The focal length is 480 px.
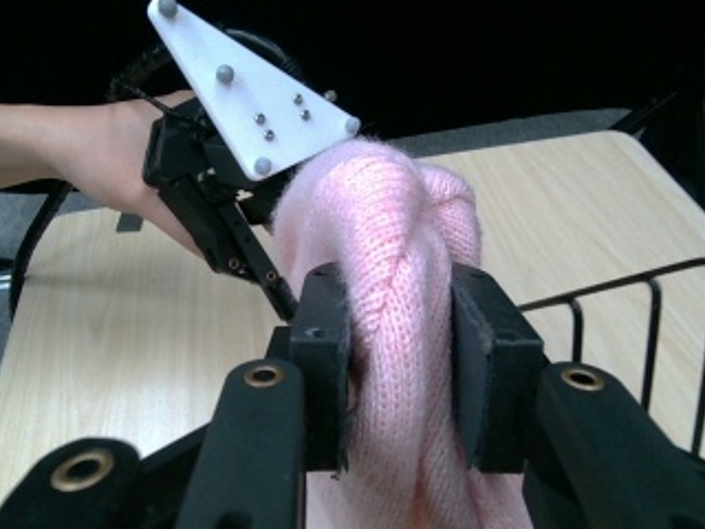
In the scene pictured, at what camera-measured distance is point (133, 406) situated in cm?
32.9

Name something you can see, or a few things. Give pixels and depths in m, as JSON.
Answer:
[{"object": "pink knit", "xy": [399, 320], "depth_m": 0.081}]

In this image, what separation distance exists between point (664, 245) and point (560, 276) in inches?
4.22

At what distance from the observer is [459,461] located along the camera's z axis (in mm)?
86

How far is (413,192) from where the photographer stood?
9.5cm

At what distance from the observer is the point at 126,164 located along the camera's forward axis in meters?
0.248

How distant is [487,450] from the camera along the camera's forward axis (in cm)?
7.8

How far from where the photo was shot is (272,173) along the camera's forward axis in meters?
0.191

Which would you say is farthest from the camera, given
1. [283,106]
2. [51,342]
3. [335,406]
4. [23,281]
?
[23,281]

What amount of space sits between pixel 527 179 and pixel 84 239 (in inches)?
16.53

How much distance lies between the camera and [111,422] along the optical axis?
32.3 cm

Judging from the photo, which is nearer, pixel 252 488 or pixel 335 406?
pixel 252 488

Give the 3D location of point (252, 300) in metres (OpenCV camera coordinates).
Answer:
(-0.080, 0.029, 0.382)

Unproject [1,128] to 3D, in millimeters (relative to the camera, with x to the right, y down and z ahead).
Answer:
(-189, -73, 254)

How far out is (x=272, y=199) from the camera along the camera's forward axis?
0.855 ft

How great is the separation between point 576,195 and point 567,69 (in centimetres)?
91.0

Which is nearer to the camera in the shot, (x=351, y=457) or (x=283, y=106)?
(x=351, y=457)

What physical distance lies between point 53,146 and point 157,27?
12.9 cm
